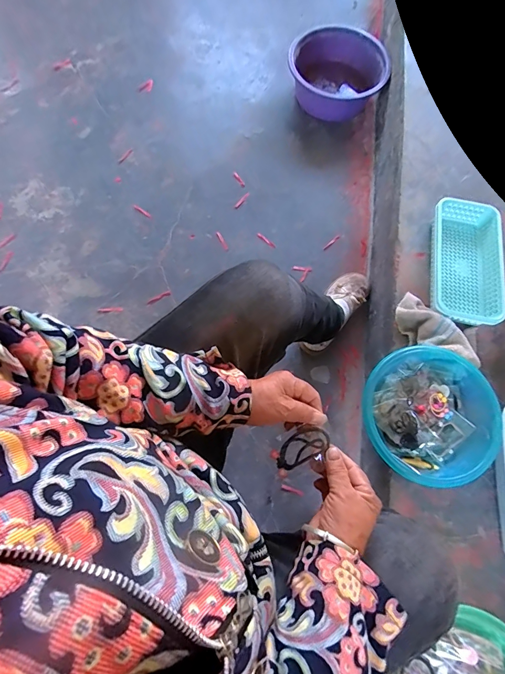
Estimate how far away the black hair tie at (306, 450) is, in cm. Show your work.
Edges: (280, 447), (329, 447)
Physical span ≈ 5.9 cm
Span in the image = 329 − 280 = 49 px
Focal length ≈ 360 px
Distance = focal length × physical span / span in the image = 360 × 5.9 / 49 = 43.3 cm
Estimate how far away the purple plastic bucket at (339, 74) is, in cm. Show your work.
Edges: (288, 68), (390, 68)
Physical span ≈ 29.1 cm
Span in the image = 390 − 288 = 102 px
Distance = focal length × physical span / span in the image = 360 × 29.1 / 102 = 102.7 cm
